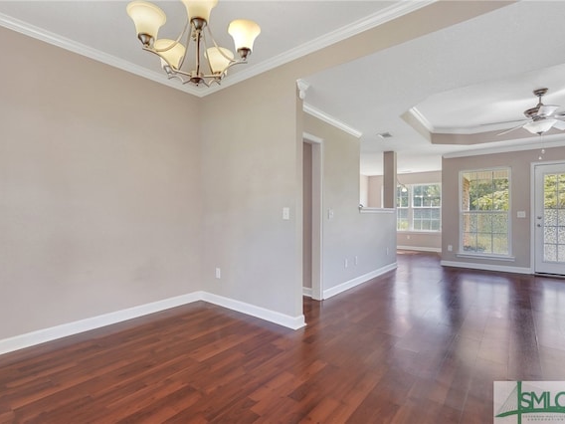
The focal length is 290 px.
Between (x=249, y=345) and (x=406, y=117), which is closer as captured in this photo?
(x=249, y=345)

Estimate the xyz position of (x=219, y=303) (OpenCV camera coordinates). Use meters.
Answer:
(-0.80, 1.15, 3.61)

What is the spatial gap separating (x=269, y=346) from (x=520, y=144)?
6282 mm

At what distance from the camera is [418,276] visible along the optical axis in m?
5.42

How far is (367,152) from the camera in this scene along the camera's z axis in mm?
6413

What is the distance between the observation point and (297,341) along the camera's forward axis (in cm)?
263

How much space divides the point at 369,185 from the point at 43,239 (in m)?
10.1

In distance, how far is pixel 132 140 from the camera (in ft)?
10.4

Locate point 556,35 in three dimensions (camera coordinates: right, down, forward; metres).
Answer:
(2.02, -1.30, 2.15)

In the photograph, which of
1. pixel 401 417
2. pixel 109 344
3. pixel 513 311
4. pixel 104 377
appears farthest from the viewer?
pixel 513 311

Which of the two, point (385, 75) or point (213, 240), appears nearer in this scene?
point (385, 75)

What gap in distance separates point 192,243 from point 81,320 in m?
1.41

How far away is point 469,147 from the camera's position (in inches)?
234

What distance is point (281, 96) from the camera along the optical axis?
300 centimetres

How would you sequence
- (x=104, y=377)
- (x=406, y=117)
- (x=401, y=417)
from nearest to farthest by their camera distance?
(x=401, y=417) < (x=104, y=377) < (x=406, y=117)

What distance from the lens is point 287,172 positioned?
2958 mm

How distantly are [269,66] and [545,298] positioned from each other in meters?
4.80

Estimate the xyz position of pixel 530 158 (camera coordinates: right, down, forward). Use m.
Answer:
(4.89, -1.05, 5.76)

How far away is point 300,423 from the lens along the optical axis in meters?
1.60

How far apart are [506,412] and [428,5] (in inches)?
107

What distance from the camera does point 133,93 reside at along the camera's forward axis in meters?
3.18

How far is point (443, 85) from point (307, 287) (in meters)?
2.91

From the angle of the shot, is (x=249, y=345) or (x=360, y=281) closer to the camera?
(x=249, y=345)
